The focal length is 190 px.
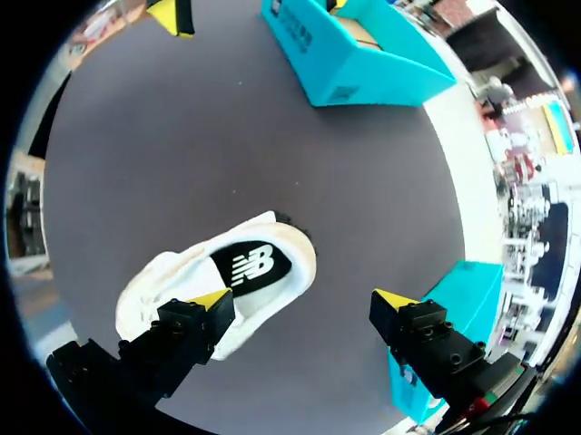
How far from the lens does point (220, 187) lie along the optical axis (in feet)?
0.749

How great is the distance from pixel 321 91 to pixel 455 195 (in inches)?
16.06

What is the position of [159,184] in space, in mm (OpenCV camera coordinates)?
(-196, -53, 203)

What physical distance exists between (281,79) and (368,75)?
14.4 centimetres

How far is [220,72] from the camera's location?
0.224 metres

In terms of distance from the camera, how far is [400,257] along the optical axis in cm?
30.9

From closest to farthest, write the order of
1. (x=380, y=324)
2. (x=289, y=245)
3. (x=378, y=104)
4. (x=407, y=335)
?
(x=407, y=335) → (x=380, y=324) → (x=289, y=245) → (x=378, y=104)

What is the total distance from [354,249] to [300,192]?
0.118m

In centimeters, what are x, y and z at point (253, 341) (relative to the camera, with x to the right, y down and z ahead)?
(-7.2, 17.3, 23.4)

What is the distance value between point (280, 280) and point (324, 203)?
126mm

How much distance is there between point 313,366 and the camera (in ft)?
0.850

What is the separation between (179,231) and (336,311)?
9.99 inches

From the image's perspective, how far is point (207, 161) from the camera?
22.3 cm

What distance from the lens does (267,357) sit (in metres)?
0.238

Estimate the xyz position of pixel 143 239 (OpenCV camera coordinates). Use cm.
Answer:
(-21.9, 2.3, 19.5)

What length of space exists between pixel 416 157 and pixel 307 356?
427mm

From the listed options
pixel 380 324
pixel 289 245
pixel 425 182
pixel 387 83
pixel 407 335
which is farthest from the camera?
pixel 425 182

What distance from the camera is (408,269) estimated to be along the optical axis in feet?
1.034

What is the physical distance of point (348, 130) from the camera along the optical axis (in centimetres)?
28.3

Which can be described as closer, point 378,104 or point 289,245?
point 289,245

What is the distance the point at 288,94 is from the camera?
0.839 feet

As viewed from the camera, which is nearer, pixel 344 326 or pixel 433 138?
pixel 344 326

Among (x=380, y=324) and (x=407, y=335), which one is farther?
(x=380, y=324)
